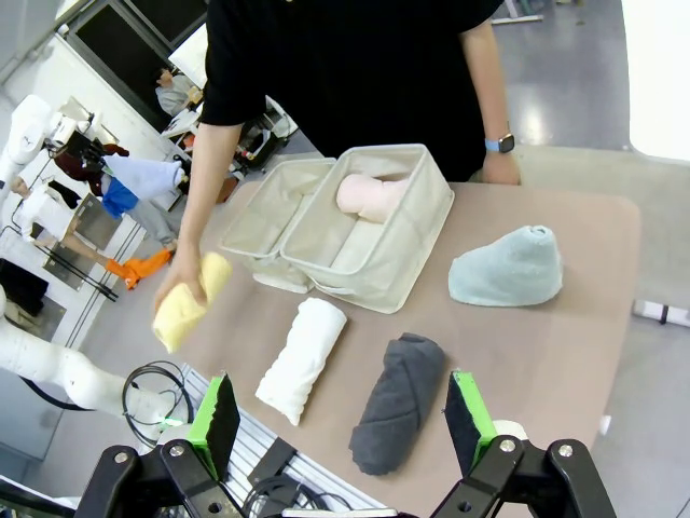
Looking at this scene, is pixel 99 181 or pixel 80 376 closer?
pixel 80 376

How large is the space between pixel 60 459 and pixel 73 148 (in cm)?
360.0

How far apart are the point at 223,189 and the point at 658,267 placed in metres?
3.420

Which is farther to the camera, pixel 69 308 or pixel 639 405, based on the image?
pixel 69 308

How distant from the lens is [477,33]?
57.8 centimetres

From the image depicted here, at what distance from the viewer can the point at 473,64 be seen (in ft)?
2.040

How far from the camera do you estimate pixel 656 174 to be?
1.362 metres

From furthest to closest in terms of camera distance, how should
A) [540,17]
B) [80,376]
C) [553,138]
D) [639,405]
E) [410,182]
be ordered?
[540,17] → [553,138] → [639,405] → [80,376] → [410,182]

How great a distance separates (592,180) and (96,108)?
438.4 cm

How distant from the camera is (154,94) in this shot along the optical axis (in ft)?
12.290

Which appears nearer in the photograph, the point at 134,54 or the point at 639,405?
the point at 639,405

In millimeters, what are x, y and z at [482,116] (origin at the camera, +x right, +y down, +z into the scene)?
(265, -294, 687)

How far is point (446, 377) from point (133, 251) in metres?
4.344

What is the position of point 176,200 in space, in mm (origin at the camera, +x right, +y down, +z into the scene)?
(-1922, -775, 4128)

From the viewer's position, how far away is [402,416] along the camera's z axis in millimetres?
510

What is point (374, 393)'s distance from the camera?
1.787ft

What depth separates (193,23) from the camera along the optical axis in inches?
148.47

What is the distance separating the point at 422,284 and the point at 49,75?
170.42 inches

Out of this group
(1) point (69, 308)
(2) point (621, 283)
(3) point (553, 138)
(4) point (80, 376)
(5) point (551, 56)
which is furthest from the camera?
(1) point (69, 308)

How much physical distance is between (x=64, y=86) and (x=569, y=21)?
4730 mm

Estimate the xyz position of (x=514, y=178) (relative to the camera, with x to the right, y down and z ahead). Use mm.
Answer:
(345, -183, 735)

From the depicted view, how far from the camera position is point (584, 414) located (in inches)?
16.76

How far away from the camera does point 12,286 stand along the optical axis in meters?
2.904
